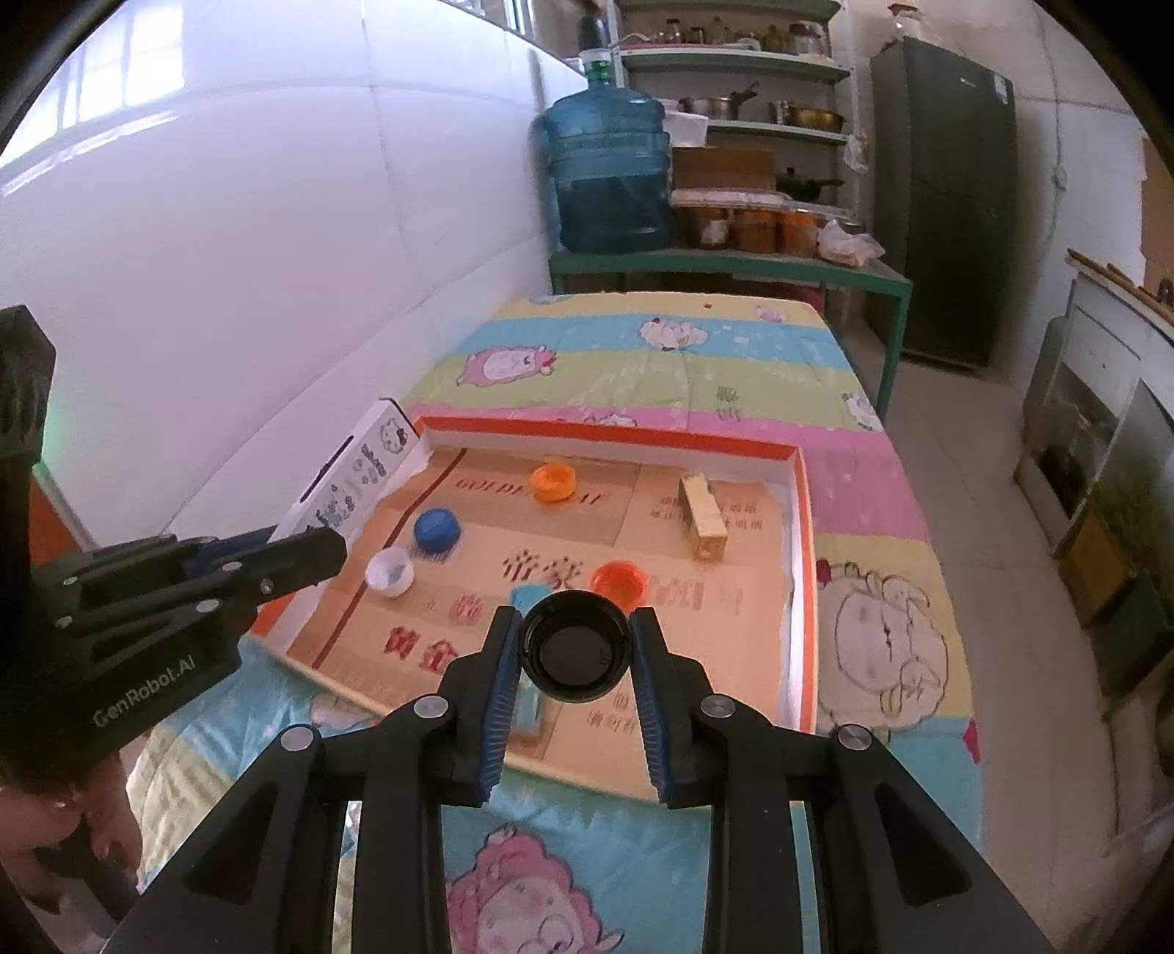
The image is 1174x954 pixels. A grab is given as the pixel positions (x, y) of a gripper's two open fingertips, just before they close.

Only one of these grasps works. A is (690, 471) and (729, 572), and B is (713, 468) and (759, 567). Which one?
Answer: A

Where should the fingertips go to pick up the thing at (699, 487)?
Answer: [[669, 520], [729, 515]]

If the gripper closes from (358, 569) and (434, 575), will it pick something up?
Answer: Yes

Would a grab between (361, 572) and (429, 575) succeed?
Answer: Yes

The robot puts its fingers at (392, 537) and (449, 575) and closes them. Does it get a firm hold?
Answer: No

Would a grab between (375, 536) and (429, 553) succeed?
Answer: No

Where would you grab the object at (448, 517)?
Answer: [[411, 520], [471, 553]]

